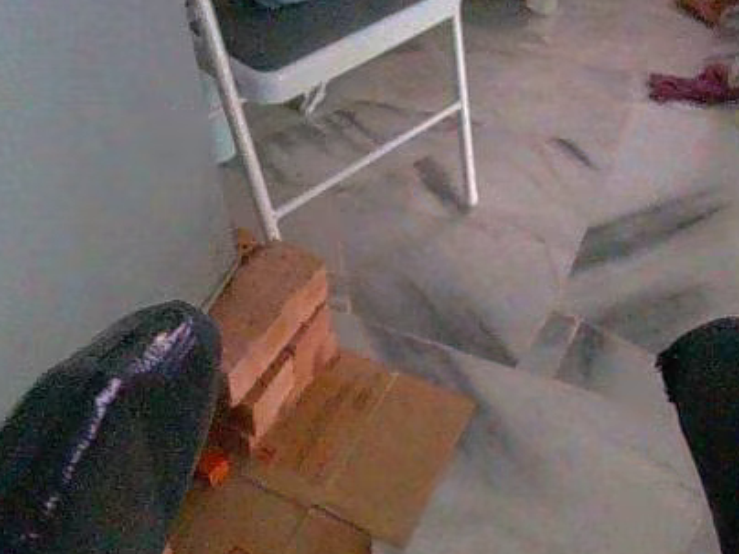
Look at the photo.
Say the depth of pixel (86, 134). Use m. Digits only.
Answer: 0.586
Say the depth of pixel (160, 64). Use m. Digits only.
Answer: 0.653
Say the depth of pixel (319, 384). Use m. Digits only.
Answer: 1.023
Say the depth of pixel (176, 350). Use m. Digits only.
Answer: 0.088
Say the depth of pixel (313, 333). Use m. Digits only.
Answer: 0.959
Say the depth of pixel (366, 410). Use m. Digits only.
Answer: 0.996
